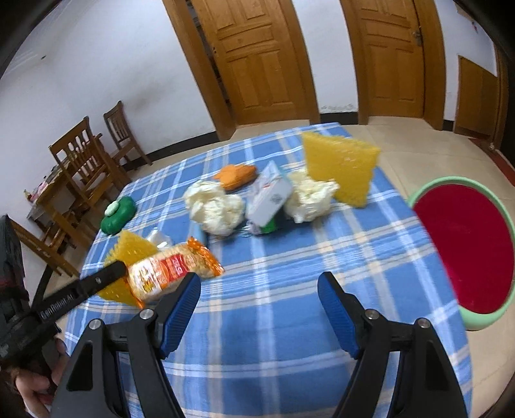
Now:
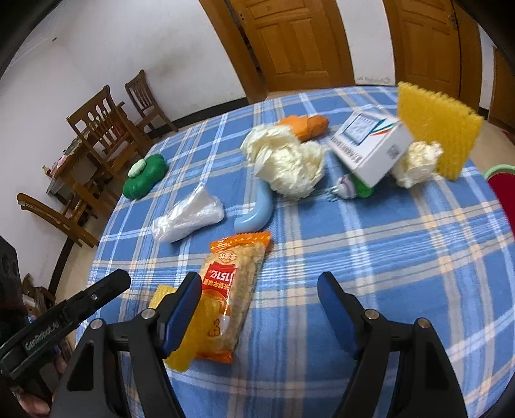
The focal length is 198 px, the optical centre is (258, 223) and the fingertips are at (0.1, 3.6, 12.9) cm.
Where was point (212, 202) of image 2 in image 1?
[164, 241]
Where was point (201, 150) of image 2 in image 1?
[162, 195]
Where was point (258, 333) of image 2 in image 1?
[190, 330]
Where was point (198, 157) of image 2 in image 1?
[159, 201]
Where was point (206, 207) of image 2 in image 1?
[160, 245]
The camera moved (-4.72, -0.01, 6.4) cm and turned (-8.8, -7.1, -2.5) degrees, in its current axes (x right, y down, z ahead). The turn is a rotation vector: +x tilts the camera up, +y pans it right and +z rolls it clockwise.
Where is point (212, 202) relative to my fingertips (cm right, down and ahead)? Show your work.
Same point in image 1: (164, 241)
Lens distortion: too large to triangulate
Depth by eye ≈ 17.9 cm
Right of the camera = (x - centre x) × depth / focal length = (212 - 258) × 17.9 / 198 = -4.2 cm
Down from the camera = (y - centre y) × depth / focal length = (202 - 223) × 17.9 / 198 = -1.9 cm
Offset = (right, down, depth) - fingertips = (-4.2, -1.9, 17.9) - (0.1, 3.6, 12.9) = (-4.3, -5.5, 5.0) cm
Between the fingers? no
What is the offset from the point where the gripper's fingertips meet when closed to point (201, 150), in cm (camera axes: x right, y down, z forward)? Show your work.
Same point in image 1: (162, 195)
Lens distortion: too large to triangulate
Depth by eye ≈ 28.8 cm
Right of the camera ≈ -9.0 cm
Down from the camera ≈ -11.5 cm
Offset = (right, down, depth) - fingertips = (-9.0, -11.5, 28.8) - (0.1, 3.6, 12.9) = (-9.1, -15.1, 15.9) cm
Between the fingers? no
